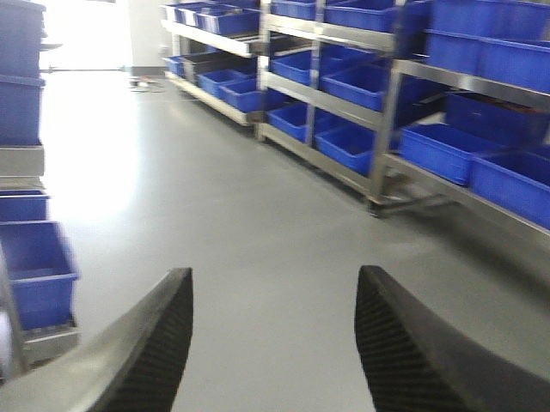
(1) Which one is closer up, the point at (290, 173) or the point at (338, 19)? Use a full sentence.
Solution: Of the two, the point at (290, 173) and the point at (338, 19), the one nearest the camera is the point at (338, 19).
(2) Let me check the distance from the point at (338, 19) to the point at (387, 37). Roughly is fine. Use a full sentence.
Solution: Measured point to point, the point at (338, 19) and the point at (387, 37) are 0.4 metres apart.
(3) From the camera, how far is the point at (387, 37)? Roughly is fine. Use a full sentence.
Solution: The camera is separated from the point at (387, 37) by 2.2 metres.
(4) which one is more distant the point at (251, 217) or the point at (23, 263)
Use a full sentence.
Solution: Comparing the point at (251, 217) with the point at (23, 263), the object at greater depth is the point at (251, 217).
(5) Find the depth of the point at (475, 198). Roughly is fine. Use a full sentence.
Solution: Measured from the camera, the point at (475, 198) is 1.9 metres away.
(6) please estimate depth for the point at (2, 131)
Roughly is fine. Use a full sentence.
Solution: The distance from the camera to the point at (2, 131) comes out to 0.9 metres.
